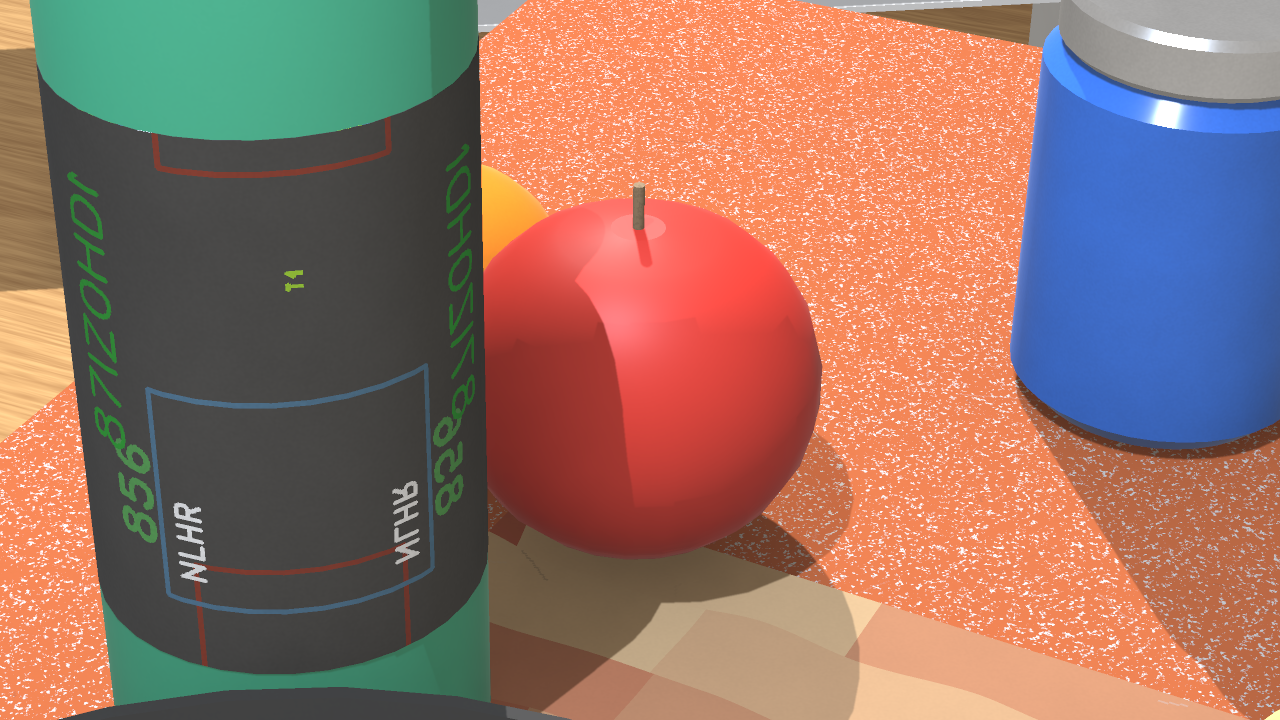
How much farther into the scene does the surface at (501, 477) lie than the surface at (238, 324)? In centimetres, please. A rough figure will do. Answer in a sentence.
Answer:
The range offset of the surface at (501, 477) beyond the surface at (238, 324) is 11 centimeters.
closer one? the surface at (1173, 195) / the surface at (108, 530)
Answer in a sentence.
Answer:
Out of the surface at (1173, 195) and the surface at (108, 530), closest to the camera is the surface at (108, 530).
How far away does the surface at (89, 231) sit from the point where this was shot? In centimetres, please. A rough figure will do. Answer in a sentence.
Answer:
Along the camera's viewing axis, the surface at (89, 231) is 43 centimeters out.
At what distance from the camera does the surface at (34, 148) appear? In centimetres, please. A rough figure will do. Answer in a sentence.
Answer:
The surface at (34, 148) has a depth from the camera of 215 centimeters.
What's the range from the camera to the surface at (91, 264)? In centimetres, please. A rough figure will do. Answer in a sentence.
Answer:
The picture puts the surface at (91, 264) at a depth of 43 centimeters.
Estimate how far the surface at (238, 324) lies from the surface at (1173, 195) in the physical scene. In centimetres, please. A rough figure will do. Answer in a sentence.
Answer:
A straight line from the surface at (1173, 195) to the surface at (238, 324) would be 24 centimeters long.
